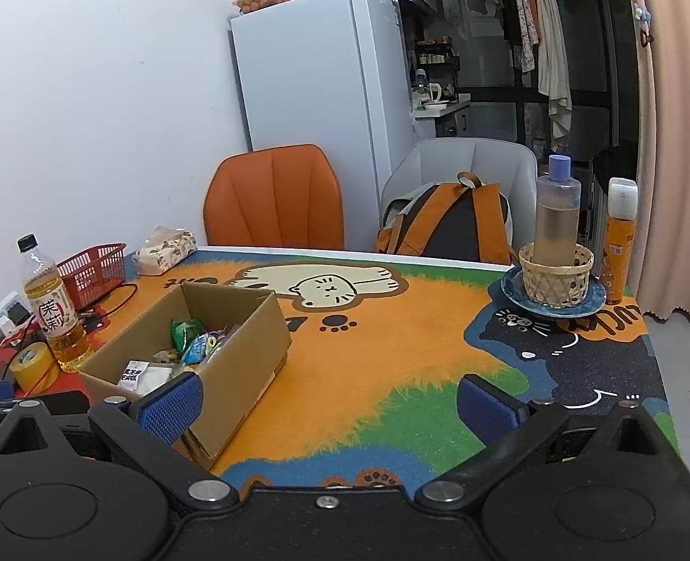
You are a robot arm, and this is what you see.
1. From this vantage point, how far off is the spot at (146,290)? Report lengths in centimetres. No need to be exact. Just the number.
76
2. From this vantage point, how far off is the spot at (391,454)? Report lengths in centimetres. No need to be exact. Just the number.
36
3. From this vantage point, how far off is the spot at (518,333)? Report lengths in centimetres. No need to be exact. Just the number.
50
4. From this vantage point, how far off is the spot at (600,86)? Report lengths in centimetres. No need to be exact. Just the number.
244
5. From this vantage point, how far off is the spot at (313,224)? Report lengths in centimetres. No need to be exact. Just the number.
133
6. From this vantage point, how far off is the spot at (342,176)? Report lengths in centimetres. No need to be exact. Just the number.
137
